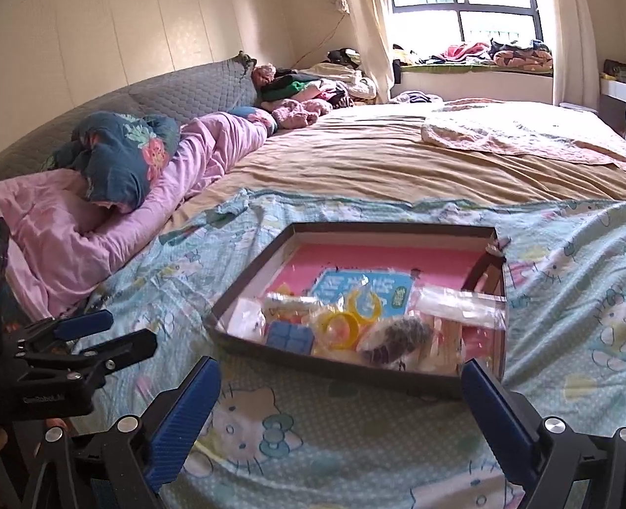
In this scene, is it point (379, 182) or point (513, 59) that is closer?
point (379, 182)

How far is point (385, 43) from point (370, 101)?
0.590m

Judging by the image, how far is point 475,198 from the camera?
48.2 cm

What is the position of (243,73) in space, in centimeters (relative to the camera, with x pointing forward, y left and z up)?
(192.2, 54.2, 134.9)

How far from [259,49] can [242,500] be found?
9.679ft

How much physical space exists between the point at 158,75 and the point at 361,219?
72.59 inches

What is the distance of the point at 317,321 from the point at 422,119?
3.819 feet

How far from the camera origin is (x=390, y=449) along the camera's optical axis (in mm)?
188

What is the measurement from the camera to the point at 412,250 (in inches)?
15.49

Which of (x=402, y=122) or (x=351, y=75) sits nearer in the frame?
(x=402, y=122)

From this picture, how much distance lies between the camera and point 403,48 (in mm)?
2507

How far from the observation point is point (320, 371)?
259 millimetres

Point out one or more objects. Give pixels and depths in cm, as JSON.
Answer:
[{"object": "dark floral pillow", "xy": [117, 161], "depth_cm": 55.4}]

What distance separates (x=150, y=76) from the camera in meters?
1.506

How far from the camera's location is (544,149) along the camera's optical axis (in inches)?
23.34

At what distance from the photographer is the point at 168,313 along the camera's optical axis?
16.35 inches

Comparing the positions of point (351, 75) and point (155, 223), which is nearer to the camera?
point (155, 223)

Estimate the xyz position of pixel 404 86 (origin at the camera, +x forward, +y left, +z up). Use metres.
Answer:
(2.436, -0.818, 1.602)
